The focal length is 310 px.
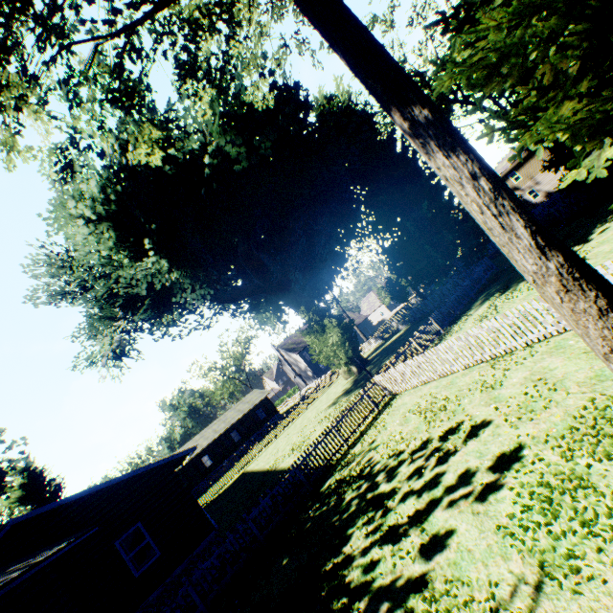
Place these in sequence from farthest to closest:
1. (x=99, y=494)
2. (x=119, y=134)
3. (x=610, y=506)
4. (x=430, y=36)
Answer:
(x=430, y=36) → (x=119, y=134) → (x=99, y=494) → (x=610, y=506)

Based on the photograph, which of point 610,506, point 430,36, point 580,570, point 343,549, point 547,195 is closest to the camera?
point 580,570

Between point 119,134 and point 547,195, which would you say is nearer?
point 119,134

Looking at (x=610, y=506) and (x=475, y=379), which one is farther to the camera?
(x=475, y=379)

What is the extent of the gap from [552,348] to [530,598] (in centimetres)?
672

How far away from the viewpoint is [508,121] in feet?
32.4

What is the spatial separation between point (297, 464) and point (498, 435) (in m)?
8.50

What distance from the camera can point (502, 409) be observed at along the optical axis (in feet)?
25.7

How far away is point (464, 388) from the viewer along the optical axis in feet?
34.4

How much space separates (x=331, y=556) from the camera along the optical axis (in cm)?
770

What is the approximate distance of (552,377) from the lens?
745 centimetres

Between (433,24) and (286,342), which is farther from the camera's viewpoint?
(286,342)

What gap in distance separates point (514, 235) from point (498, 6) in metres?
8.98

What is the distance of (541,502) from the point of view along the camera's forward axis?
488 centimetres

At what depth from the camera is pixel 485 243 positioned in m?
28.9

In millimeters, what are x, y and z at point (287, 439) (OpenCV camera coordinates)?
(-1706, 12119, 28000)

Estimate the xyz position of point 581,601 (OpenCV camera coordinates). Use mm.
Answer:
(3139, 3358, 3494)

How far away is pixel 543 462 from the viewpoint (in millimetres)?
5520

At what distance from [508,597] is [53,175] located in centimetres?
1377

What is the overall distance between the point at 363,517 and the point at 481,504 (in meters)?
3.53

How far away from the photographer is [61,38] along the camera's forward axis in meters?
5.23

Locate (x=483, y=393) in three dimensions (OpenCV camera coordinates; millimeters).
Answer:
(5333, 2616, 9250)

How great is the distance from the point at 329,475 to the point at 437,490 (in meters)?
6.60
